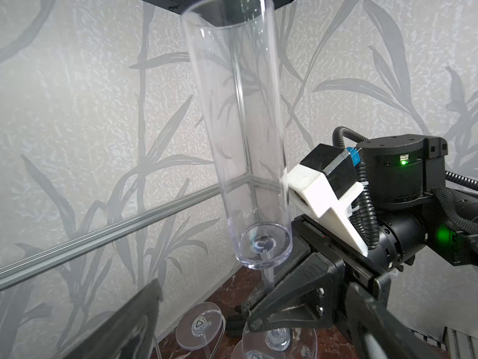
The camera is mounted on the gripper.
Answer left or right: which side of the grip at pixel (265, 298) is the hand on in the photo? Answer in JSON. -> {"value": "left"}
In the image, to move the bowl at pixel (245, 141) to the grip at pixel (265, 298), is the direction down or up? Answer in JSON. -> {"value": "down"}
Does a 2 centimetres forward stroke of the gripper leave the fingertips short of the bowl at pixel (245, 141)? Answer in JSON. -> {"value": true}
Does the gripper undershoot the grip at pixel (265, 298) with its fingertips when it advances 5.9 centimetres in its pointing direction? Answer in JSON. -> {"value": false}
